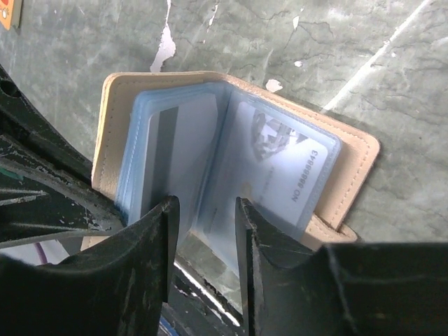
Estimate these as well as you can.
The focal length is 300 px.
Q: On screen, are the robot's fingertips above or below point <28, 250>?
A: Above
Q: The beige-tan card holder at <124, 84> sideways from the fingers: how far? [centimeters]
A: Left: 2.8 centimeters
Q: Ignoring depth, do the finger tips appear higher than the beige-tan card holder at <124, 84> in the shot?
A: No
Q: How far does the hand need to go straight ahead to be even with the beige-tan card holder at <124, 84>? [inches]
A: Around 0.4 inches
